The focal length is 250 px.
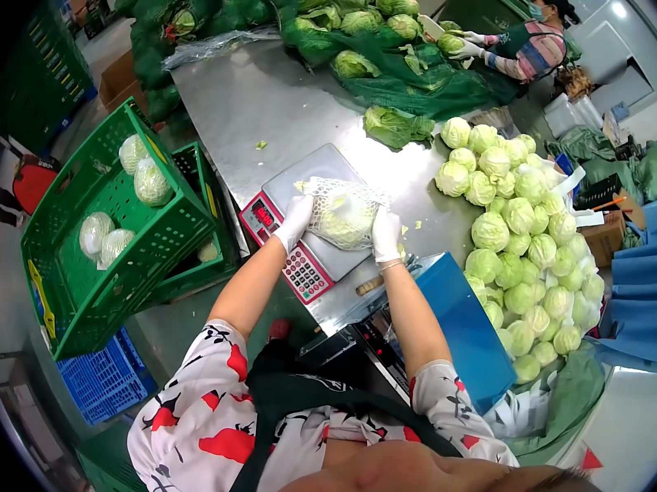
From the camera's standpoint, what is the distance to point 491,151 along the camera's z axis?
64.3 cm

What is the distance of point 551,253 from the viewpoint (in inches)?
24.43

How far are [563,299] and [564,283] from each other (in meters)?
0.129

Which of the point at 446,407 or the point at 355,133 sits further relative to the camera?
the point at 355,133

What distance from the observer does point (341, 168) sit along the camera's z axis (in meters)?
0.640

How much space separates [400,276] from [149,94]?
1.348 metres

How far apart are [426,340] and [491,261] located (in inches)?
16.66

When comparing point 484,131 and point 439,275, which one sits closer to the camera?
point 439,275

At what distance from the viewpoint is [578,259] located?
0.620 metres

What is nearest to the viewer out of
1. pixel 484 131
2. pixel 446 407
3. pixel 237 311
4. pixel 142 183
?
pixel 446 407

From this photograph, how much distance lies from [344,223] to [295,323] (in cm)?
100.0

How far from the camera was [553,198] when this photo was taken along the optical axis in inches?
24.75

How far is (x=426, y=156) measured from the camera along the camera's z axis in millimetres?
809

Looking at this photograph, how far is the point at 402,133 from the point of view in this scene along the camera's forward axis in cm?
76.3

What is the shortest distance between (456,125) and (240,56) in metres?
0.903

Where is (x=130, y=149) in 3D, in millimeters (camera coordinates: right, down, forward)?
(-534, -252, 484)

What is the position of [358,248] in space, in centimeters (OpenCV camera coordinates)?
(6.6, 0.5, 56.4)

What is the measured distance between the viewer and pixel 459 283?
561mm

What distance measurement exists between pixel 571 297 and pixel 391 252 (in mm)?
864

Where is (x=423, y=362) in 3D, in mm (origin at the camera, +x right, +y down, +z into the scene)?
(162, 204, 384)

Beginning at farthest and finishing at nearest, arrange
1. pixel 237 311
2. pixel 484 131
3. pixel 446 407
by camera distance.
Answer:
pixel 484 131 → pixel 237 311 → pixel 446 407

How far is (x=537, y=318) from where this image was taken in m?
0.646
